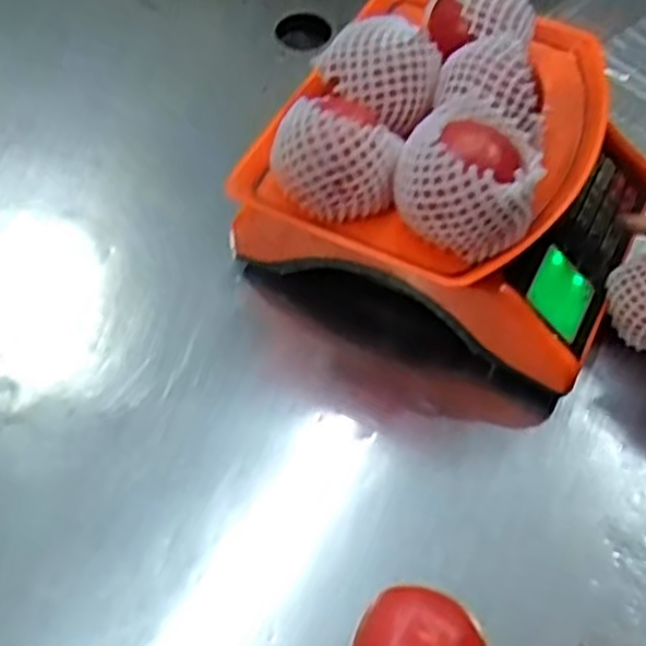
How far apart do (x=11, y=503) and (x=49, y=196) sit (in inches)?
11.38

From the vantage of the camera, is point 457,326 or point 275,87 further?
point 275,87

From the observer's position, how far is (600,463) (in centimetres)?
59.1

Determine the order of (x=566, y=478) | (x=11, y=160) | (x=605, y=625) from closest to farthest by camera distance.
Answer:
(x=605, y=625) → (x=566, y=478) → (x=11, y=160)

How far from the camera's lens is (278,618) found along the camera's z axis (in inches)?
20.57

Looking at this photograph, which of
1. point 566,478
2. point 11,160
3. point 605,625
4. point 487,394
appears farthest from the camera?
point 11,160

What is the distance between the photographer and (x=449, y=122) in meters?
0.518

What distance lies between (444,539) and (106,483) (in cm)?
24.2

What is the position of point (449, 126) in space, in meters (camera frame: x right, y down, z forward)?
(0.080, -0.124, 0.514)

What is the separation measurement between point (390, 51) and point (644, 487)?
1.172 feet

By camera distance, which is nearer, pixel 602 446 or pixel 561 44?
pixel 602 446

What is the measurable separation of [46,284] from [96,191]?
106 mm

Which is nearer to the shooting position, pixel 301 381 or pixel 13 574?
pixel 13 574

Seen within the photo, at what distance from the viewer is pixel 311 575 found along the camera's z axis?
538 millimetres

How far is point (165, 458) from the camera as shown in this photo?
0.593m

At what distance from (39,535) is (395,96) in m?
0.392

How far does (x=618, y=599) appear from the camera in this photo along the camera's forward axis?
53.0 centimetres

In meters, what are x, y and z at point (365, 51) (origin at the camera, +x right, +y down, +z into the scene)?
(0.029, -0.186, 0.561)

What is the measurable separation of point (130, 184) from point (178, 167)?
0.155ft

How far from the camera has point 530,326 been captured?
57.4 centimetres

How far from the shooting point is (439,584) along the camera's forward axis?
1.761 feet

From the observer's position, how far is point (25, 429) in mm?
603

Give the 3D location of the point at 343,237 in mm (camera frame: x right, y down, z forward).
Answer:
(14, -58, 546)
